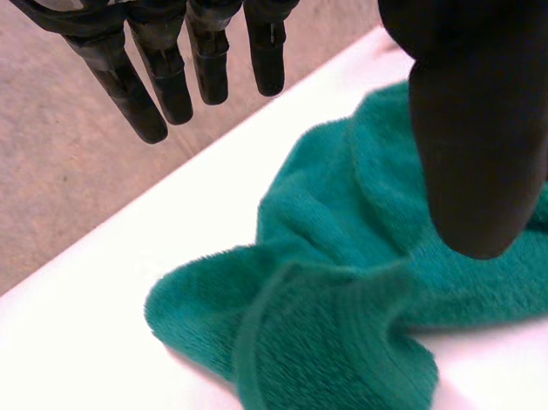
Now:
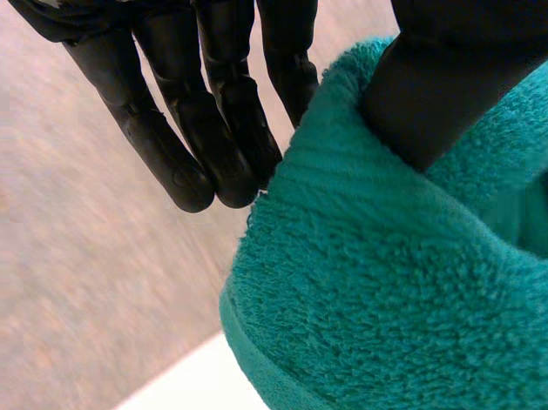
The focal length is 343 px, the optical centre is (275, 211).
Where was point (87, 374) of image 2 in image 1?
[36, 210]
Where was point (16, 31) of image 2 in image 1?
out of view
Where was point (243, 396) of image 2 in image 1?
[189, 210]
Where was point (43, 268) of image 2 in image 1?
out of view
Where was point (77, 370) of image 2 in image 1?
[24, 205]
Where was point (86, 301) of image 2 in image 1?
[11, 133]
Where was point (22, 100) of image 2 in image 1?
out of view
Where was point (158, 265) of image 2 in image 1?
[87, 92]
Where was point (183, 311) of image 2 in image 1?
[128, 145]
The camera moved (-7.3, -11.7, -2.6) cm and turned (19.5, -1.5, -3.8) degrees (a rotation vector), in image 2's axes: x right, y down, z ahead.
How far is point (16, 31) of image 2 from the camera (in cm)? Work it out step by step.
In image 1: out of view, so can't triangulate
Depth by eye: about 50.7 cm
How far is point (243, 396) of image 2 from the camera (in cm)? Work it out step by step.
In image 1: (189, 210)
Lens distortion: small
Corrected for the turn = (189, 210) rotated by (-19.5, 1.5, 3.8) degrees = (190, 325)
Shift in y = 325 - 396 = -71 px
Pixels from centre = 325 - 211 = 114 px
Depth = (focal length * move down - pixels from centre * move ahead) / shift = (343 * (-11.7) - 114 * (-2.6)) / (-71) = (-4013.1 - (-296.4)) / (-71) = -3716.7 / (-71) = 52.3 cm
